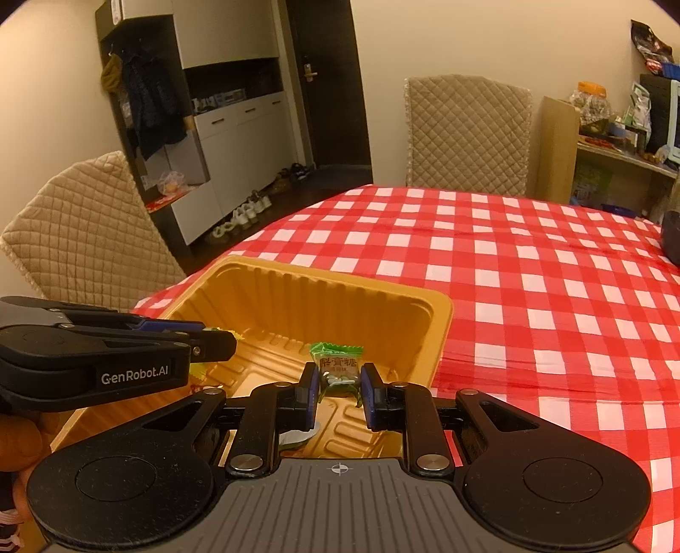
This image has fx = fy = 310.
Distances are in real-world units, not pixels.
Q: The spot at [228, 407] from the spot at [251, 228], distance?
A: roughly 2279 mm
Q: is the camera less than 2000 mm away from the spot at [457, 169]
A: Yep
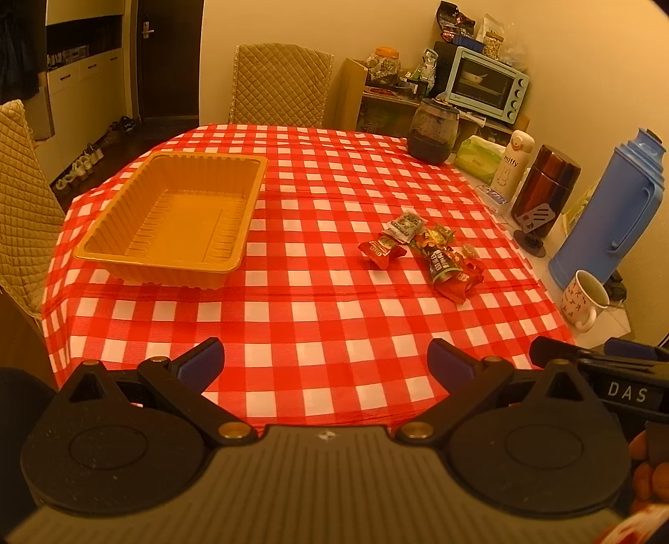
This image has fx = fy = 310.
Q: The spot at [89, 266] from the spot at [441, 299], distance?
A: roughly 498 mm
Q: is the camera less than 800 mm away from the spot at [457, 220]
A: Yep
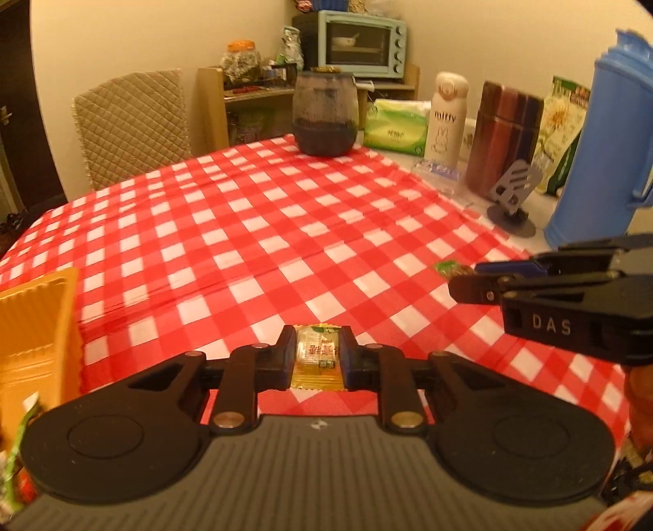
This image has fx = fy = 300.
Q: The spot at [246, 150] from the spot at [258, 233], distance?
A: roughly 298 mm
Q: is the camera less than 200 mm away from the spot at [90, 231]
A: Nope
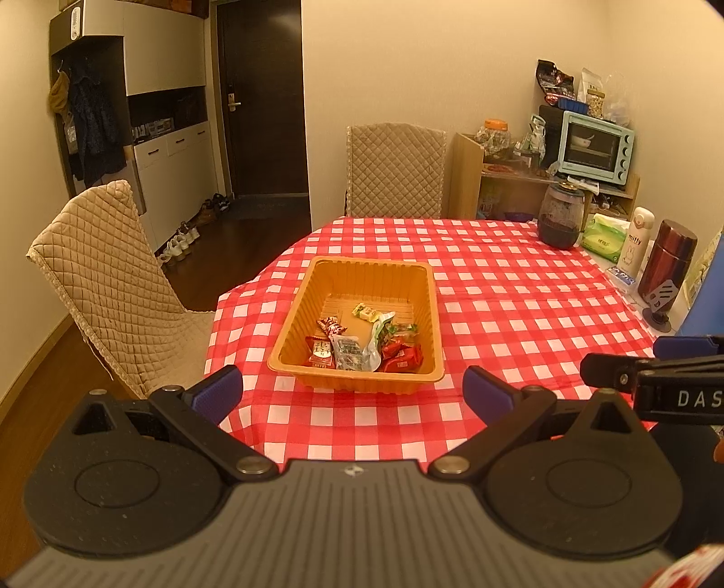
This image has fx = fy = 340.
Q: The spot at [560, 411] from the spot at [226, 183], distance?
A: roughly 3577 mm
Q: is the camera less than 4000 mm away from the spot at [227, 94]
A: Yep
